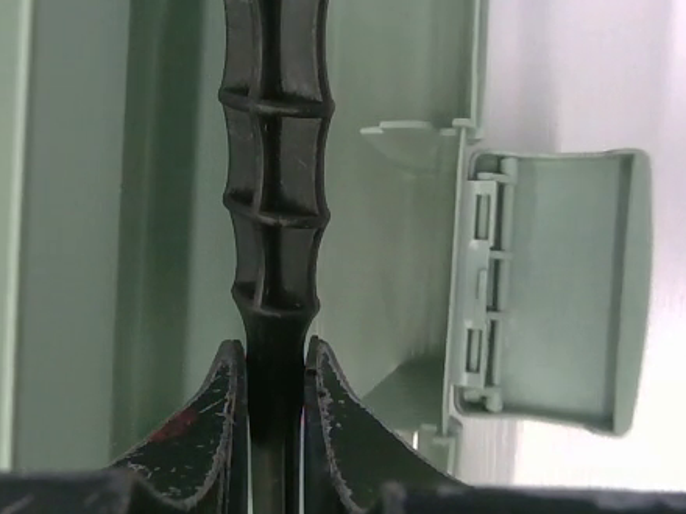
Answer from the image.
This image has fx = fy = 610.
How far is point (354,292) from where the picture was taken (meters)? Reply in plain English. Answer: Looking through the camera, point (354,292) is about 0.313 meters away.
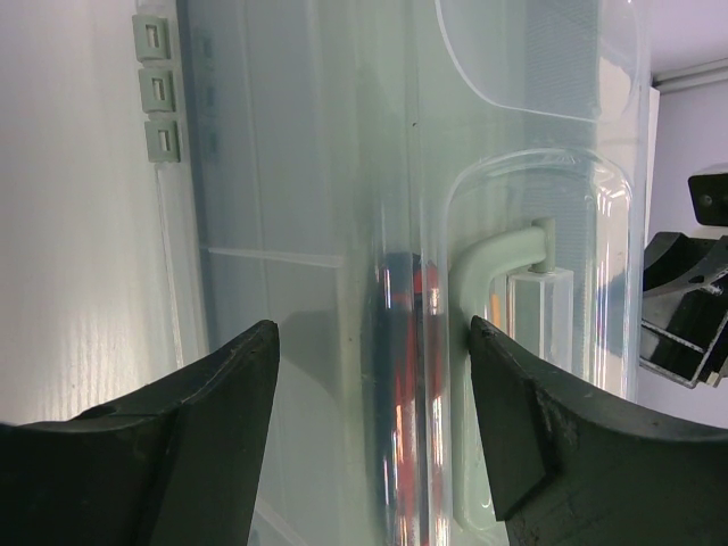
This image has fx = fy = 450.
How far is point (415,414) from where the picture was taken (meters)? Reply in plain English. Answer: Looking through the camera, point (415,414) is about 0.132 meters away.
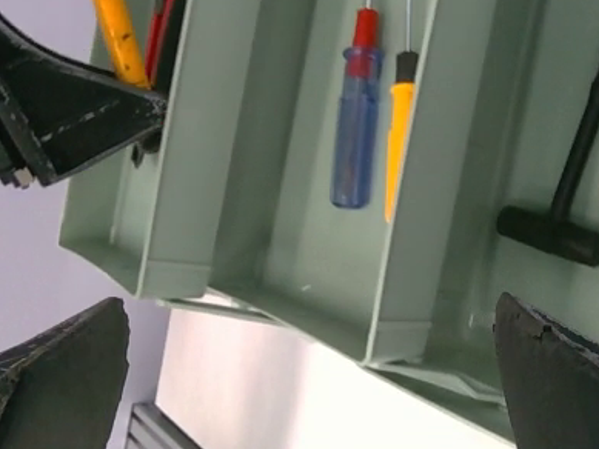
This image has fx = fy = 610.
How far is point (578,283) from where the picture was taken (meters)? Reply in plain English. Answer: Looking through the camera, point (578,283) is about 0.375 meters away.
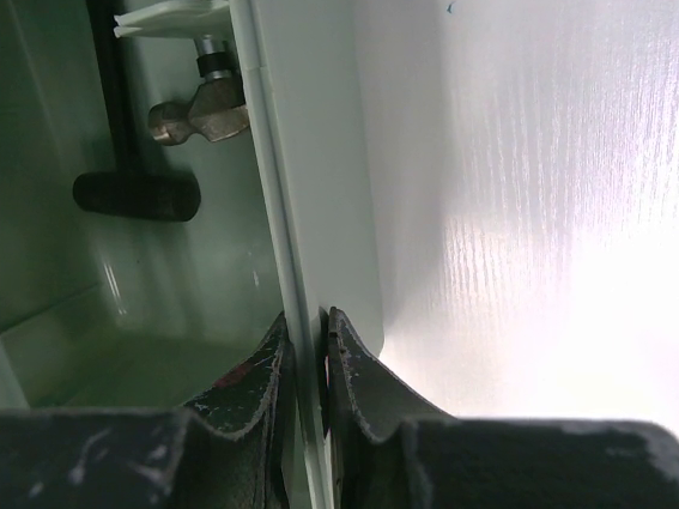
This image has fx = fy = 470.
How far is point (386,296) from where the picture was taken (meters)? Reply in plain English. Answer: Looking through the camera, point (386,296) is about 0.226 meters away.
